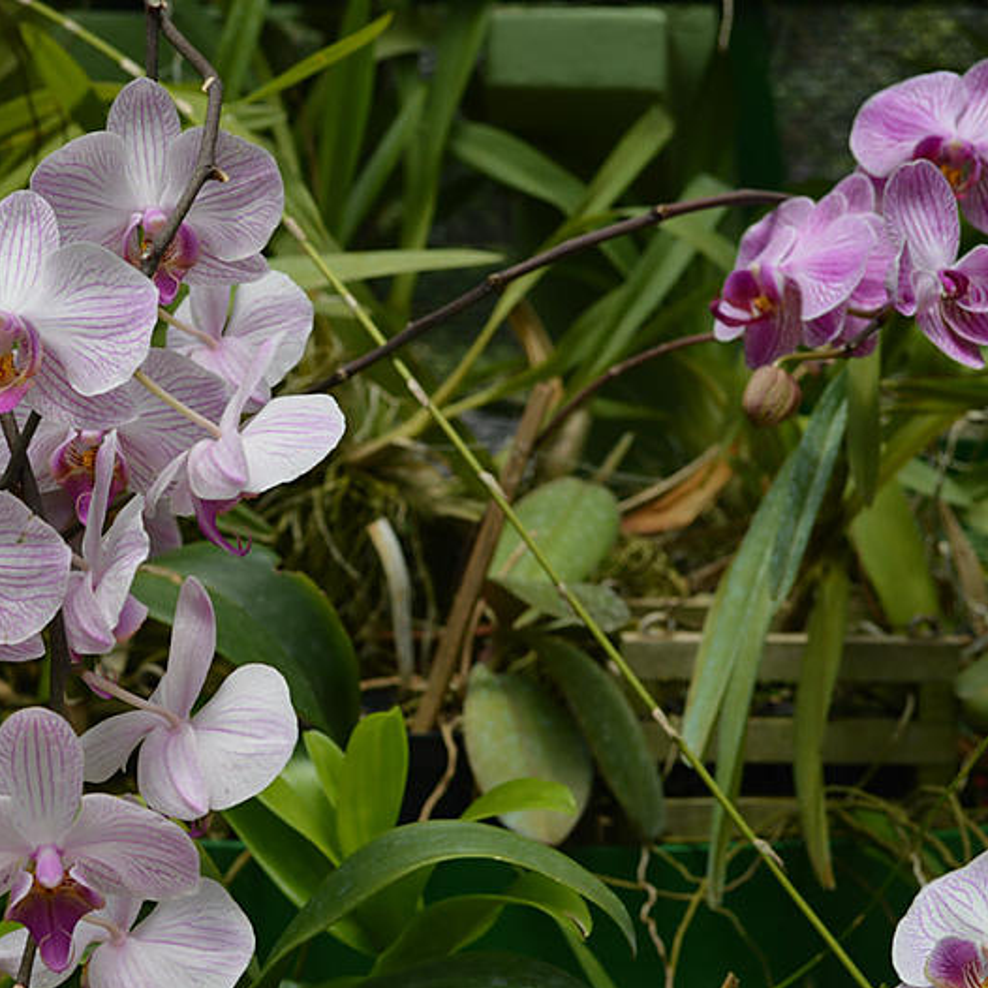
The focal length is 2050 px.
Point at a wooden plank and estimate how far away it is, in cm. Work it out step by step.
Position in the image: (791, 654)
Endpoints: (622, 654), (957, 662)
Span in the image = √((957 − 622)² + (662 − 654)²) = 335 px
True span ≈ 15.3 cm
Depth = focal length × true span ÷ span in the image = 2050 × 15.3 ÷ 335 = 93.6 cm
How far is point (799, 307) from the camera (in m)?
0.75
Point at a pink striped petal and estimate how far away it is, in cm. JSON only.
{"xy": [171, 964], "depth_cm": 60.6}
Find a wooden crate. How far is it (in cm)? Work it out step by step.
Position in the image: (774, 733)
Endpoints: (635, 673), (955, 718)
Span in the image = √((955 − 635)² + (718 − 673)²) = 323 px
True span ≈ 14.9 cm
Depth = focal length × true span ÷ span in the image = 2050 × 14.9 ÷ 323 = 94.6 cm
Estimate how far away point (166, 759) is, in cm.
60.9
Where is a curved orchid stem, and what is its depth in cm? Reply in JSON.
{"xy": [630, 673], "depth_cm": 73.3}
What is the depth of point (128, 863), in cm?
59.3
